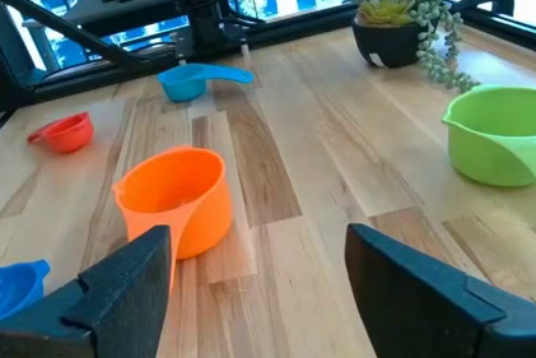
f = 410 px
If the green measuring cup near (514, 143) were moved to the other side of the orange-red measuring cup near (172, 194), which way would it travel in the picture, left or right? left
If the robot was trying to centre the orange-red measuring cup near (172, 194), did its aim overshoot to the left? no
